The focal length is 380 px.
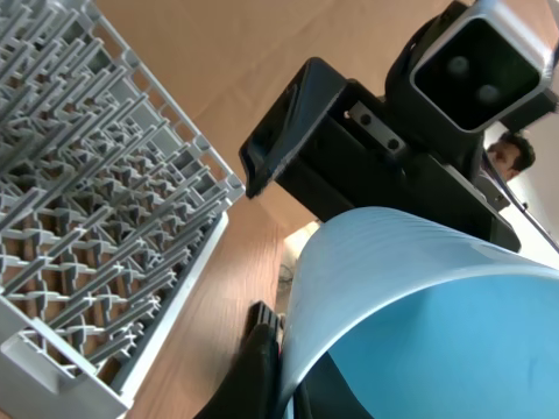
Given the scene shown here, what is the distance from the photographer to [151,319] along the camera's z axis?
0.493 m

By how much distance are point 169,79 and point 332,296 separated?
92.3 cm

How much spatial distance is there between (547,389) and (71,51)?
0.702 m

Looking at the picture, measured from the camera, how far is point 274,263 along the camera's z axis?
922 millimetres

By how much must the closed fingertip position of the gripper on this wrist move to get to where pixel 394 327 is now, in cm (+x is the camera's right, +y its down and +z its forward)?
(4.0, 0.8, 3.8)

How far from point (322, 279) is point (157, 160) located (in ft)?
2.204

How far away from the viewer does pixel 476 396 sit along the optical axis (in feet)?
0.361

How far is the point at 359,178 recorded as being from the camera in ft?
0.681

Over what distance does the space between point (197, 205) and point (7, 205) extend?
331 mm

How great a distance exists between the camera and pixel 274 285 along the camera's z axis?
864 millimetres

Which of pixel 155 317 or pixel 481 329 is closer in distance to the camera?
pixel 481 329

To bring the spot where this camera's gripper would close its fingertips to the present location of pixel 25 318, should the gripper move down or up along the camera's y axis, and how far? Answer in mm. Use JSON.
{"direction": "down", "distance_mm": 49}

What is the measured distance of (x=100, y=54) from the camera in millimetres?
654

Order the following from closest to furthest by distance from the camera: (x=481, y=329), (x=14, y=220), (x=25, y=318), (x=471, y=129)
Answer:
(x=481, y=329), (x=471, y=129), (x=25, y=318), (x=14, y=220)

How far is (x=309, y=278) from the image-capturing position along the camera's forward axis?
9.6cm

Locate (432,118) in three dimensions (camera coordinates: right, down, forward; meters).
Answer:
(0.077, -0.046, 0.188)

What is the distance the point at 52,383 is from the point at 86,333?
0.099 m

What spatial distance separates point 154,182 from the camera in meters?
0.655

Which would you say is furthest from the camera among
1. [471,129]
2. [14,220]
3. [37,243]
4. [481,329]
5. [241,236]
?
[241,236]

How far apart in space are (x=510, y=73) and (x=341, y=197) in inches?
3.81

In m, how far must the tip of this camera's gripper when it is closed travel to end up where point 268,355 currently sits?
0.021

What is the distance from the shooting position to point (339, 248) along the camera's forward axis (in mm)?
102

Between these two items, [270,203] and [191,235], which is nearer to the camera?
[191,235]

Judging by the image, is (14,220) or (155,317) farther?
(155,317)

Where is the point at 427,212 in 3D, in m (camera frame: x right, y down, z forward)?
(0.079, 0.002, 0.201)

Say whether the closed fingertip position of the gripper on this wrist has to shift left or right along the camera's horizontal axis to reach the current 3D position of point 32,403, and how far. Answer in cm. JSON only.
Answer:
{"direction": "left", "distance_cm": 21.3}

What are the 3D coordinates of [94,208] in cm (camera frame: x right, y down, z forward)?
(-25.3, -0.1, 52.2)
